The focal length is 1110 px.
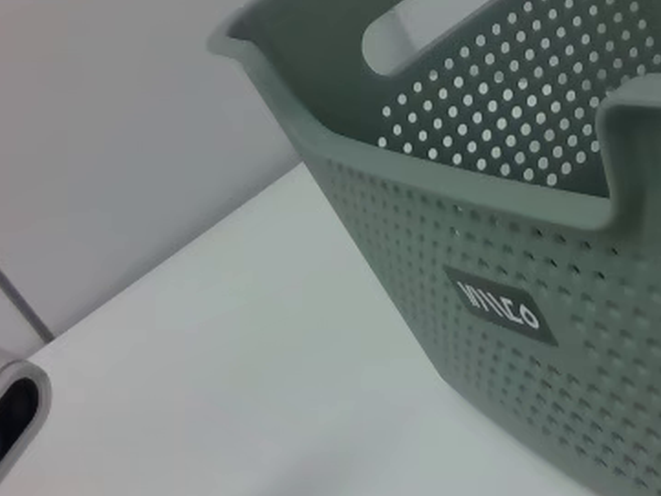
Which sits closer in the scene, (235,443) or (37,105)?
(235,443)

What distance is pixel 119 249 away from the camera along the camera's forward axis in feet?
2.895

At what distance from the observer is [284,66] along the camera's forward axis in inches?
19.25

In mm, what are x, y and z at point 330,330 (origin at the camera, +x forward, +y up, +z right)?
(632, -47, 0)

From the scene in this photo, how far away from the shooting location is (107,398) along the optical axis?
711 mm

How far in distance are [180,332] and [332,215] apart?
5.09 inches

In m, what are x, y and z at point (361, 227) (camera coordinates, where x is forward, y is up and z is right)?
(0.446, 0.008, 0.012)

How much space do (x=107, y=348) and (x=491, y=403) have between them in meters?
0.392

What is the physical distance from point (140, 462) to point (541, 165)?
0.272 metres

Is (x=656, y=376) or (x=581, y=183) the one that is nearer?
(x=656, y=376)

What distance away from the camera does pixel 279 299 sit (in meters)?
0.701

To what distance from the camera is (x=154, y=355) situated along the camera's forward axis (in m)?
0.727

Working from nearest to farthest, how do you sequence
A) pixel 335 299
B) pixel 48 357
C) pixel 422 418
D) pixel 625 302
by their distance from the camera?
pixel 625 302 < pixel 422 418 < pixel 335 299 < pixel 48 357

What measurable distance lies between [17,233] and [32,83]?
11.1cm

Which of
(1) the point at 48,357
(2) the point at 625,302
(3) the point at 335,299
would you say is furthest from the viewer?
(1) the point at 48,357

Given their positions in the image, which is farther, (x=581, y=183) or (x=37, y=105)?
(x=37, y=105)

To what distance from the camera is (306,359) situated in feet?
2.028

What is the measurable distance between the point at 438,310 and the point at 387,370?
144 mm

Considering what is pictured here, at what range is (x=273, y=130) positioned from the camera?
911mm

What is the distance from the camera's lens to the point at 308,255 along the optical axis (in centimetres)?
73.3

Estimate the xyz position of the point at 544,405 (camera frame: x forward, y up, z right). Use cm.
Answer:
(38.1, -5.5, 7.4)

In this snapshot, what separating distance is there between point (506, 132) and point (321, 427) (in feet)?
0.568

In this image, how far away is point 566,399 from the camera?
35.9 centimetres
